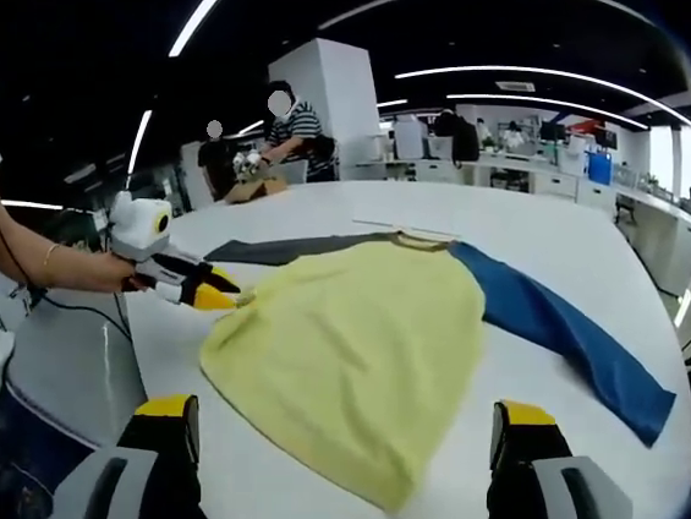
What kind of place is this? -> An open-plan office or lab
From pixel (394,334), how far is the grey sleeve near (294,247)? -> approx. 35.1 centimetres
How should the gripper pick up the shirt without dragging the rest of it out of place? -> Pinch the fabric lightly at an edge and lift it slowly so the rest stays flat.
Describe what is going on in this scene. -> A long-sleeved shirt with a yellow body and sleeves in two different colours is spread out on a table. Someone's arm at the left holds a gripper device against the shirt, and two more gripper jaws show at the bottom of the view. Other people and desks can be seen in the background.
